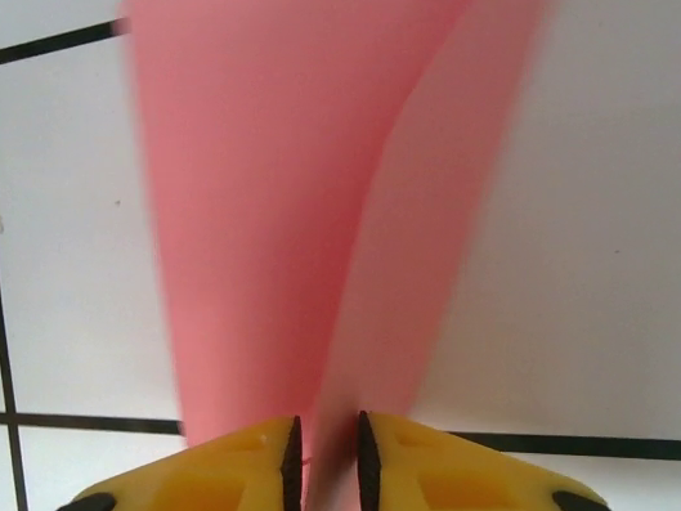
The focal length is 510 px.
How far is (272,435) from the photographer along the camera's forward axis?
0.081 m

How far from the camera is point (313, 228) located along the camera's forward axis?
4.35 inches

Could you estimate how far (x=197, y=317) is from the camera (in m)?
0.121

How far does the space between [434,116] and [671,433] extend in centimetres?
7.5

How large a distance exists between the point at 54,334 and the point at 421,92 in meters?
0.113

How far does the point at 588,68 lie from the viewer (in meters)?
0.095

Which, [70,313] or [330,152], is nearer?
[330,152]

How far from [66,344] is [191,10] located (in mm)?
91

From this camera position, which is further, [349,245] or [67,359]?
[67,359]

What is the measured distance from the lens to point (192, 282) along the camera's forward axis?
0.395 feet

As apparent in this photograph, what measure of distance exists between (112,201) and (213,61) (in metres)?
0.043

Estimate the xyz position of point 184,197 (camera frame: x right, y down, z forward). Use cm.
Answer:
(-3.7, -1.4, 11.9)

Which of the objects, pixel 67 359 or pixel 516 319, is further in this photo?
pixel 67 359

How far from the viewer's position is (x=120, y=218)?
12.5cm

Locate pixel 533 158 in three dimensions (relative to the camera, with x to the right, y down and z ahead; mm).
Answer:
(37, -19, 99)

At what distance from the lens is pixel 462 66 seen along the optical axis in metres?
0.100

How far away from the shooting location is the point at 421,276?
106 millimetres

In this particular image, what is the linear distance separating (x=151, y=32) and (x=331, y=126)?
52mm

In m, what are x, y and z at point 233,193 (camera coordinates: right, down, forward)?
(-0.024, -0.014, 0.115)

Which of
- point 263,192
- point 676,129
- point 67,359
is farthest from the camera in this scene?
point 67,359

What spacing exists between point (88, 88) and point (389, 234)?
3.35 inches

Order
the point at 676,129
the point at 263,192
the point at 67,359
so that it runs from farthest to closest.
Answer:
the point at 67,359 > the point at 263,192 > the point at 676,129

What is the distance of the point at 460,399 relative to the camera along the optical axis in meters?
0.107
